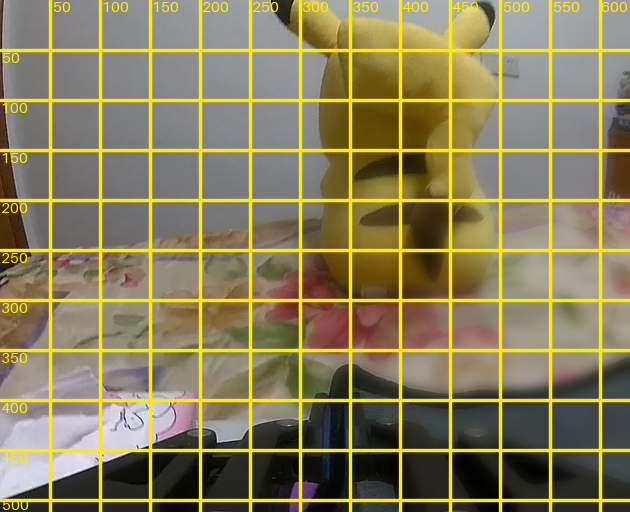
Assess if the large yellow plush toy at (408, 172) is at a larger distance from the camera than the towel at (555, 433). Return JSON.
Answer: {"value": true}
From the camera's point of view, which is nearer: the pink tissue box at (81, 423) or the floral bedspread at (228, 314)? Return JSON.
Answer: {"value": "pink tissue box"}
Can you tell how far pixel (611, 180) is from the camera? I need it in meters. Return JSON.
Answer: {"value_m": 1.464}
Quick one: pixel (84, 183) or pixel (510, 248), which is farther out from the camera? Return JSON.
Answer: {"value": "pixel (84, 183)"}
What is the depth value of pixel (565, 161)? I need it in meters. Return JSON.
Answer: {"value_m": 1.482}
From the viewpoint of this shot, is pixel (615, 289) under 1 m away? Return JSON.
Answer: {"value": true}
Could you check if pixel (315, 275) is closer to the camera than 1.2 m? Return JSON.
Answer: {"value": true}
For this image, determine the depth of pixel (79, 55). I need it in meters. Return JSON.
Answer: {"value_m": 1.223}
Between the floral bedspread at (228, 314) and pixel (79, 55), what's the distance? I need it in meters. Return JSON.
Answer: {"value_m": 1.390}
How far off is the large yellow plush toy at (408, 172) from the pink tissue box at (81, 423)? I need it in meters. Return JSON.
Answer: {"value_m": 0.409}
